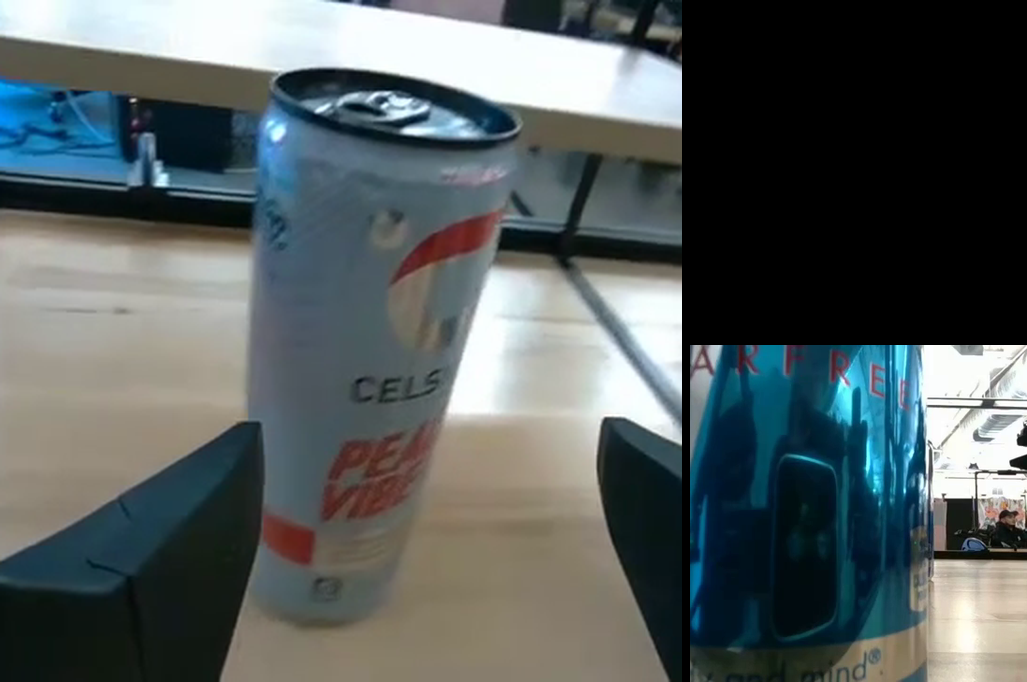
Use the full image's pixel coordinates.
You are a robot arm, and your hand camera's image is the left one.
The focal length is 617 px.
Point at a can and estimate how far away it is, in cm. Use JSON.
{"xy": [374, 342], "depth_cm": 13.1}
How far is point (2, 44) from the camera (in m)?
0.168
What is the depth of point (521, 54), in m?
0.292
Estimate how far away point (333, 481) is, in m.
0.154
